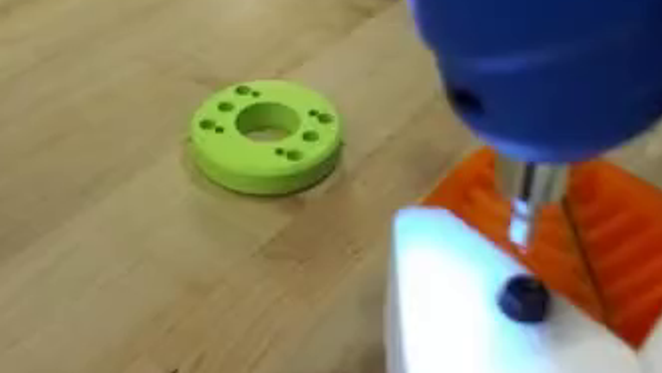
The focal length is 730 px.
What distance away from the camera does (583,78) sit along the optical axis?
0.278ft

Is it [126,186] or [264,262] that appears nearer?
[264,262]

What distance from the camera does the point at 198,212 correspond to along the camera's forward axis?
15.75 inches

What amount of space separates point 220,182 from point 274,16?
19.8cm

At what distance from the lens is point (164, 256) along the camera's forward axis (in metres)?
0.376

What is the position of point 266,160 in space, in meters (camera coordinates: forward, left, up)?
(0.404, 0.036, 0.015)

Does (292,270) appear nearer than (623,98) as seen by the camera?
No

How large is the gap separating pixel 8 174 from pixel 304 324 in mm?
194

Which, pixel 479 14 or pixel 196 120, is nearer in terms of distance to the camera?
pixel 479 14

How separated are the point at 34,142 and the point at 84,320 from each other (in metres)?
0.141

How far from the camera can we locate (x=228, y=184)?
0.408 meters

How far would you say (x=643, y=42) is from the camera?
3.19 inches

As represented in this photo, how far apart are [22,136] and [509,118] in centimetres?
40.6

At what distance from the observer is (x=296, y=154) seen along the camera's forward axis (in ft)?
1.344

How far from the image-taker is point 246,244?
1.261ft

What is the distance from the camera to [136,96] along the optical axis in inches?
18.66

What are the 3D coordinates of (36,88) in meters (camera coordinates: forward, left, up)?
(0.476, 0.191, 0.064)

